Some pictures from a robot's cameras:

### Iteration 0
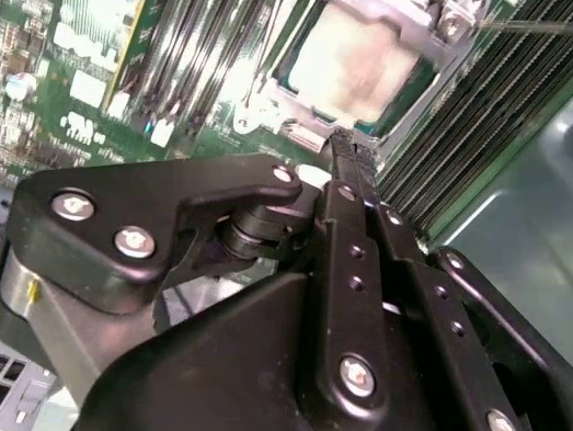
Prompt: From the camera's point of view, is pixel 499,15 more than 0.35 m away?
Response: no

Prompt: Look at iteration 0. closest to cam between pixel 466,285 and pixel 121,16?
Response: pixel 466,285

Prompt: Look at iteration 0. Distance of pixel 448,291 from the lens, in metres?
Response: approx. 0.094 m


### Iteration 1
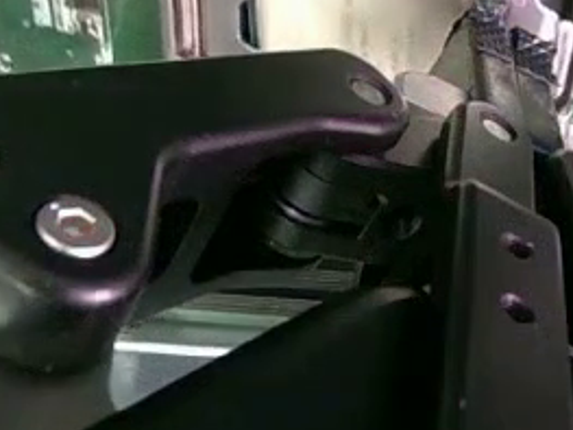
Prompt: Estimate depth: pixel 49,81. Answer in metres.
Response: approx. 0.090 m

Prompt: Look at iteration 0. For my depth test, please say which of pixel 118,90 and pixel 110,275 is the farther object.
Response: pixel 118,90


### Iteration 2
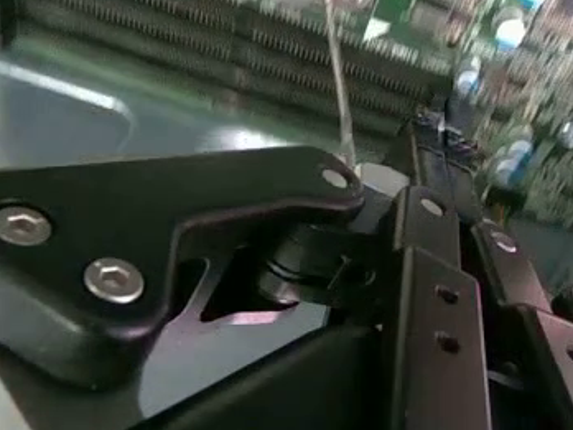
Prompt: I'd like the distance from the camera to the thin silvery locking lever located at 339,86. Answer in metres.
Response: approx. 0.206 m

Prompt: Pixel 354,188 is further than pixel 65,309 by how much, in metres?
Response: approx. 0.043 m

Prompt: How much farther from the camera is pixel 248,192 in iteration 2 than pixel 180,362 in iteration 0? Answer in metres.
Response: 0.037 m

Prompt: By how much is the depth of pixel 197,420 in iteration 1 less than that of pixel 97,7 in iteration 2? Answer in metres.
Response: 0.141 m

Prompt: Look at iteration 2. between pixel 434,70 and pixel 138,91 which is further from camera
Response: pixel 138,91

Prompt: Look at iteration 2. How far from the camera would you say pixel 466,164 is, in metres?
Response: approx. 0.146 m

